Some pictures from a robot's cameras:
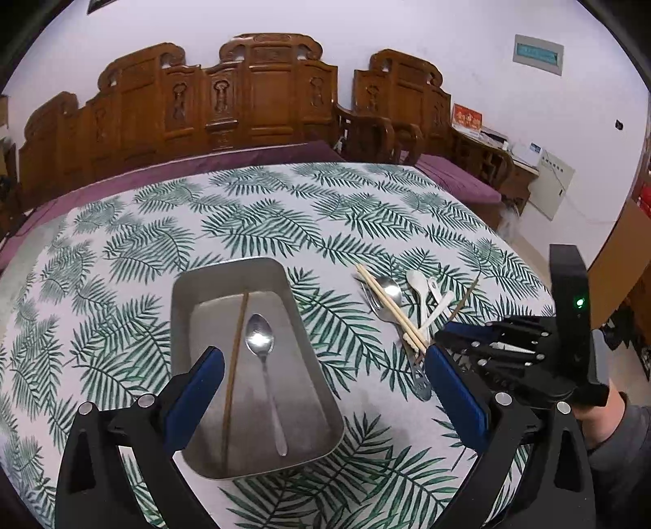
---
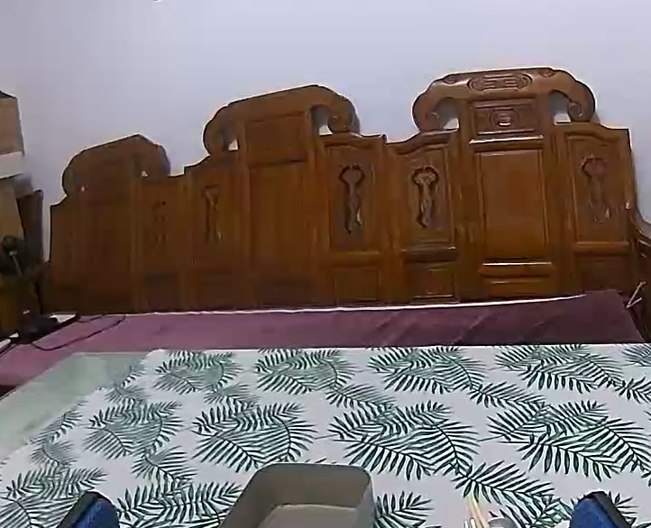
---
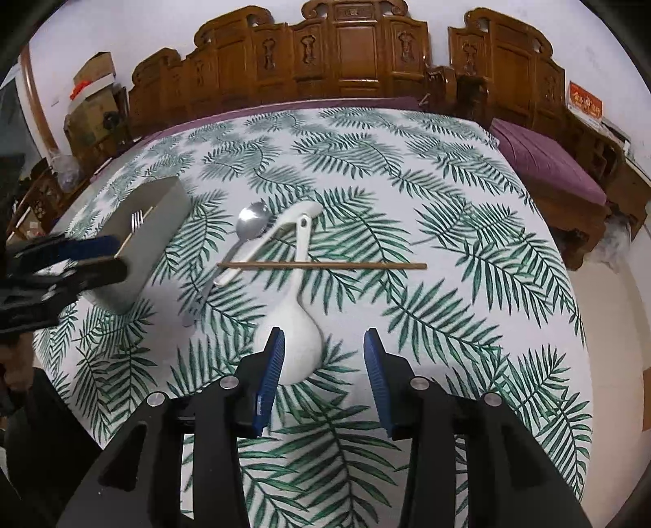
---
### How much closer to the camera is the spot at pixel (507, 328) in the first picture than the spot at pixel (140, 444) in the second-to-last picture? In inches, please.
21.7 in

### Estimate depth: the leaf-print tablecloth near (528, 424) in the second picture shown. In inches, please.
25.4 in

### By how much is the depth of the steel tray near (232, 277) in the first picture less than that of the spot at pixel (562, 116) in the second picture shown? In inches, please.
46.7 in

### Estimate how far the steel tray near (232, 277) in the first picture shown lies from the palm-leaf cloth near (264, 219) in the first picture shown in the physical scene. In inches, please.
6.9 in

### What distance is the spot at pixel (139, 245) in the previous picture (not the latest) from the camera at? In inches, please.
77.2 in

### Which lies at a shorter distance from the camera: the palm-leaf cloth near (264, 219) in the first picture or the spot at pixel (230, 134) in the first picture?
The palm-leaf cloth near (264, 219) in the first picture

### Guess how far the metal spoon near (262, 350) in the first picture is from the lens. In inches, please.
9.4 in

